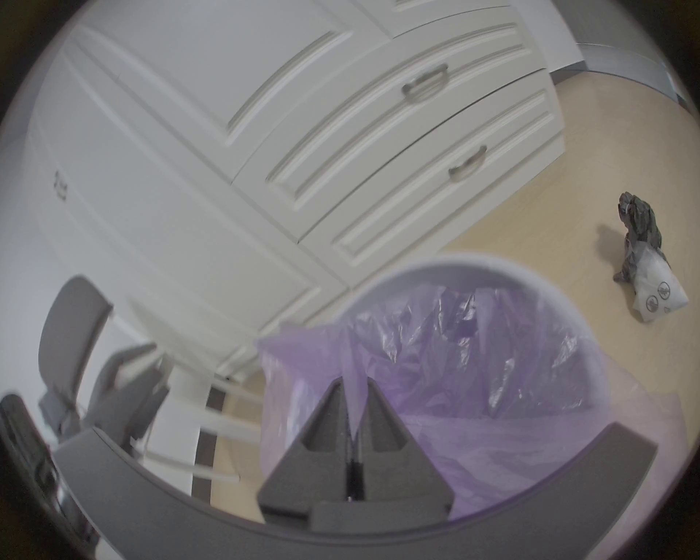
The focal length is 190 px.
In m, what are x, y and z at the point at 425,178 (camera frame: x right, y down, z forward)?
(0.155, -0.209, 0.343)

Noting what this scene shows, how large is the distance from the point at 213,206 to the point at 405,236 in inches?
16.83

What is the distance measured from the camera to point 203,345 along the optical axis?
23.14 inches

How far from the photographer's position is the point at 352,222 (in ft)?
1.274

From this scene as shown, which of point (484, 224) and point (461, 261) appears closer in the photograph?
point (461, 261)

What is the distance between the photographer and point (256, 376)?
712 millimetres

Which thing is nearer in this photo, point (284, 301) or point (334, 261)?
point (334, 261)

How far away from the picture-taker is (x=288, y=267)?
0.436 m

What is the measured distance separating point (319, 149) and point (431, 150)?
0.711 feet

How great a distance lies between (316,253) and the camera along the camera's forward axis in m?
0.423

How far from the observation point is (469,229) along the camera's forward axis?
0.431m

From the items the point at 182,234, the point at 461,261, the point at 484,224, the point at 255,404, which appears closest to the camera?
the point at 461,261

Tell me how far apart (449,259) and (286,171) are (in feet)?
1.054

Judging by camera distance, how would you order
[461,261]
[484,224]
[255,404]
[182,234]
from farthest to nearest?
[255,404] > [484,224] > [182,234] > [461,261]

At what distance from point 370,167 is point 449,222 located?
0.233 m

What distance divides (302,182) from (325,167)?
0.169 ft

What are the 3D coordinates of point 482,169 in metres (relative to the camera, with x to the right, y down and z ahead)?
(0.299, -0.250, 0.332)

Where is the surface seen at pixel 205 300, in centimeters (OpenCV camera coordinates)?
(-42.2, 5.8, 46.3)

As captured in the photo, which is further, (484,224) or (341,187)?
(484,224)

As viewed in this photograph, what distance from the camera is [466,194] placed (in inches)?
14.46

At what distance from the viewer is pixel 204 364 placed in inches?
26.47

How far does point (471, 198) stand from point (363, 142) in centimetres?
27.8

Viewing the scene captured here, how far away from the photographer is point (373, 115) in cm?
26.2
